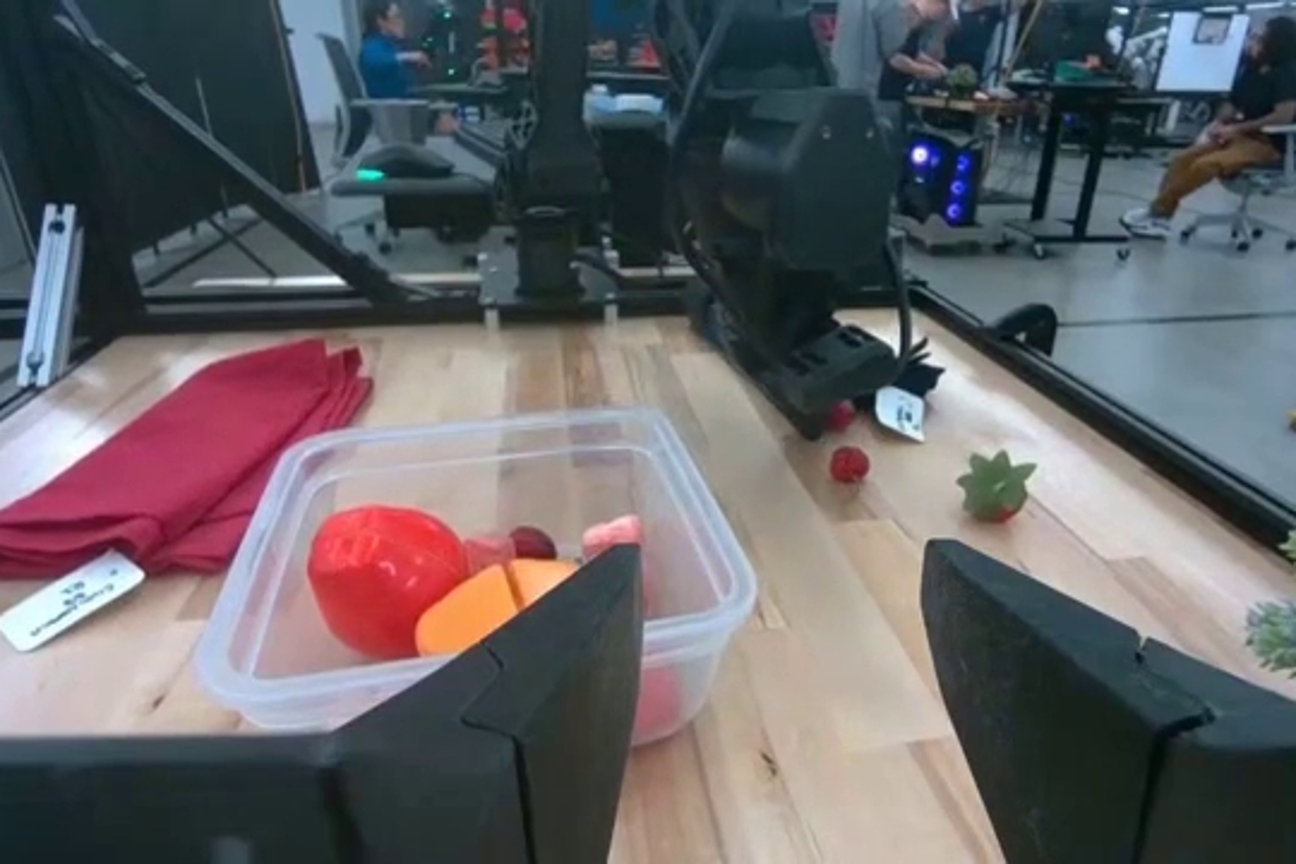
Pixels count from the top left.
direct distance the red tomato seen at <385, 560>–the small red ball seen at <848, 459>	0.267 m
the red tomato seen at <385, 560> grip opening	0.051 m
